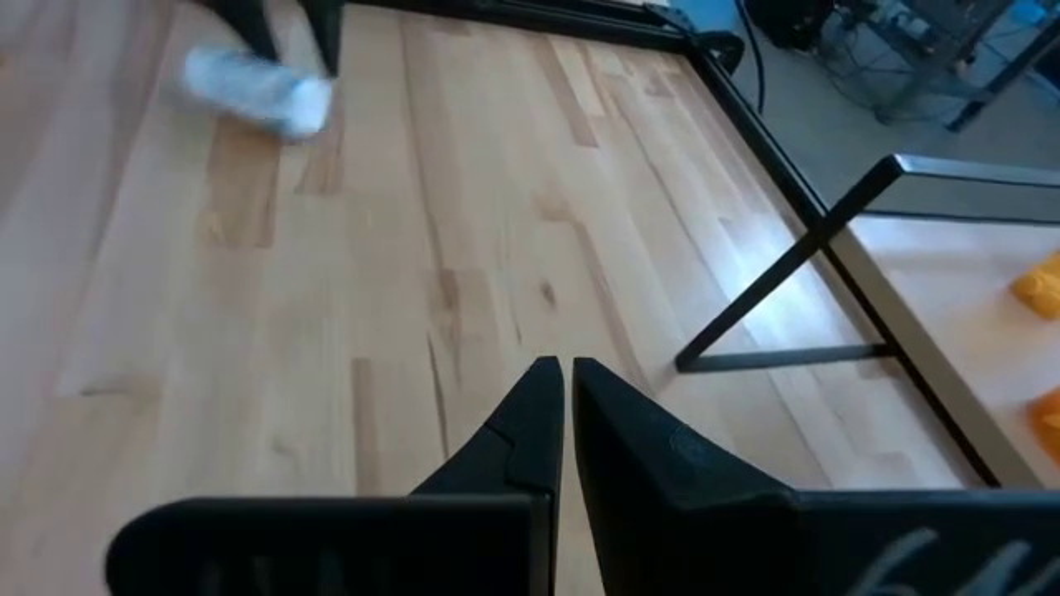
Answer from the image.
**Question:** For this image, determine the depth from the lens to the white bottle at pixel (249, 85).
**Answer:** That's 35 centimetres.

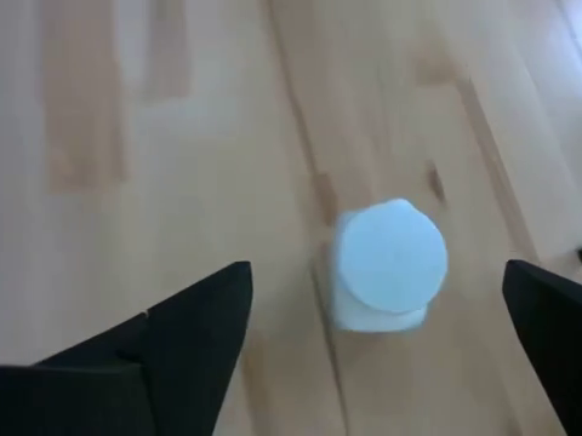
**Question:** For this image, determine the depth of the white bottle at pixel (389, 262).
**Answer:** That's 13 centimetres.

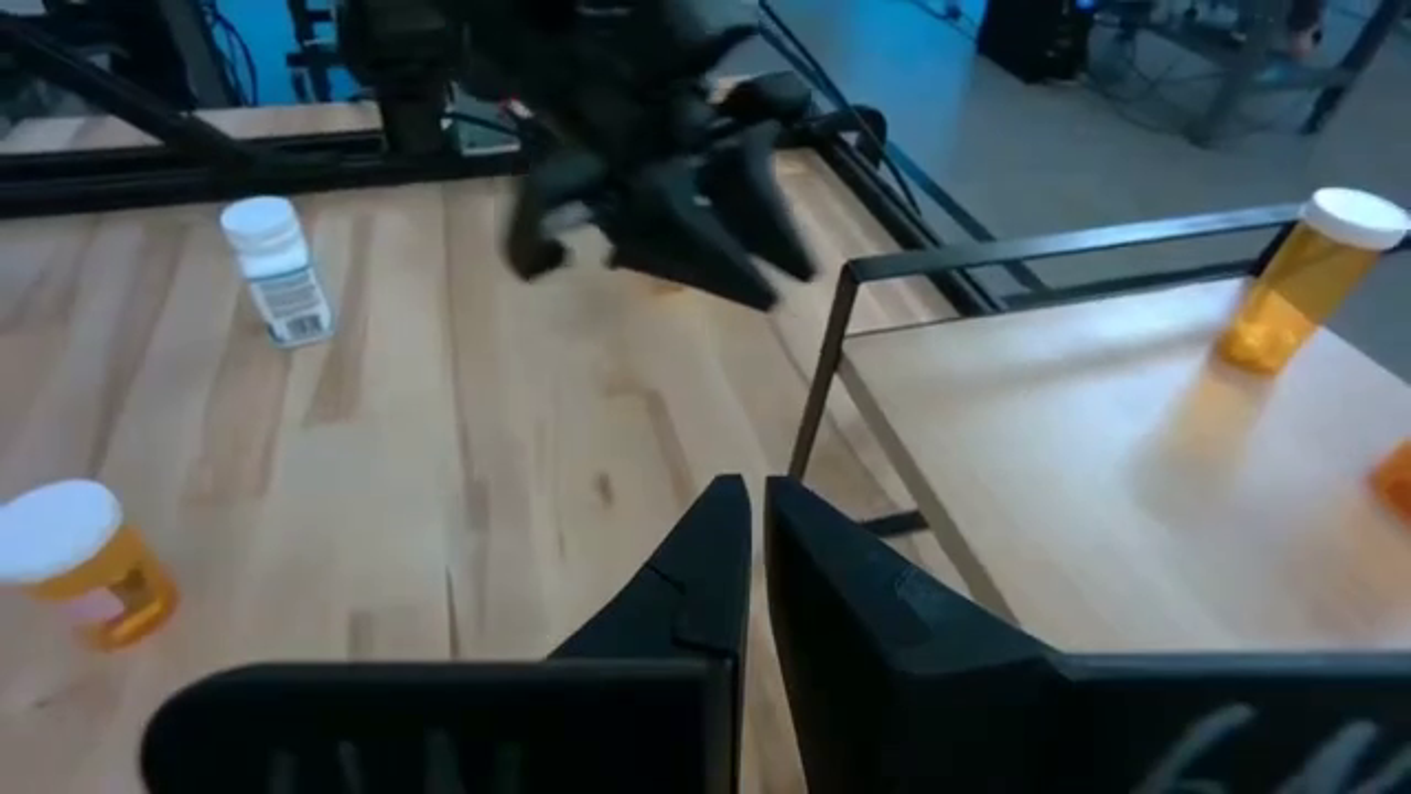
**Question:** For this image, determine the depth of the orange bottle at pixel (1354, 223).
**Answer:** That's 22 centimetres.

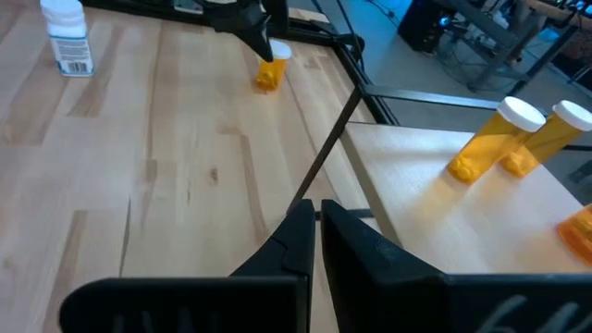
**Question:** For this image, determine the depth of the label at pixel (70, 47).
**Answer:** That's 36 centimetres.

